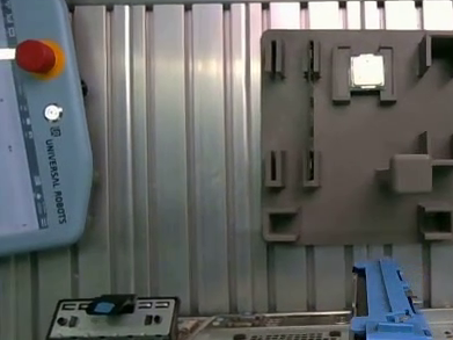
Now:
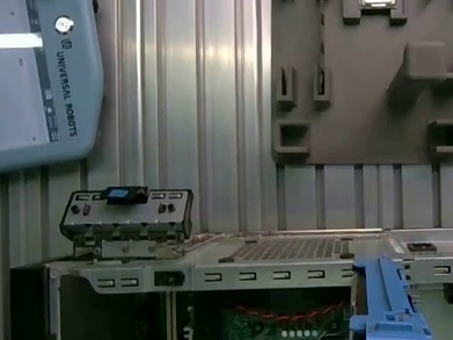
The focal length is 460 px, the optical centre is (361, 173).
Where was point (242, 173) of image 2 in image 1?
[232, 253]
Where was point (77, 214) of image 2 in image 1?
[63, 326]
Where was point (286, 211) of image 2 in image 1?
[276, 290]
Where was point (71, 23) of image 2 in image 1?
[60, 110]
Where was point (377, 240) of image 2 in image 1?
hidden
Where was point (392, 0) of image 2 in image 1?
[381, 82]
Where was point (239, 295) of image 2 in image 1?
out of view
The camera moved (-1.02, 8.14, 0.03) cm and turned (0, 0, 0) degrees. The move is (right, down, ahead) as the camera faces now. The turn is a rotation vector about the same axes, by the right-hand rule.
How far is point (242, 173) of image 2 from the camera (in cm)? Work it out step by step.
In image 1: (232, 253)
Lens distortion: small
Corrected for the turn = (232, 253) rotated by (0, 0, 0) degrees = (232, 253)
Shift in y = 253 - 173 = 80 px
Pixels from centre = 253 - 173 = 80 px
Depth = (focal length * move down - pixels from centre * move ahead) / shift = (460 * 8.14 - 80 * 0.03) / 80 = (3744.4 - 2.4) / 80 = 3742 / 80 = 46.8 cm
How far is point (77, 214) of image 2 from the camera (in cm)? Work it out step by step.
In image 1: (63, 326)
Lens distortion: small
Corrected for the turn = (63, 326) rotated by (0, 0, 0) degrees = (63, 326)
Shift in y = 326 - 214 = 112 px
Pixels from centre = 326 - 173 = 153 px
Depth = (focal length * move down - pixels from centre * move ahead) / shift = (460 * 8.14 - 153 * 0.03) / 112 = (3744.4 - 4.59) / 112 = 3739.81 / 112 = 33.4 cm
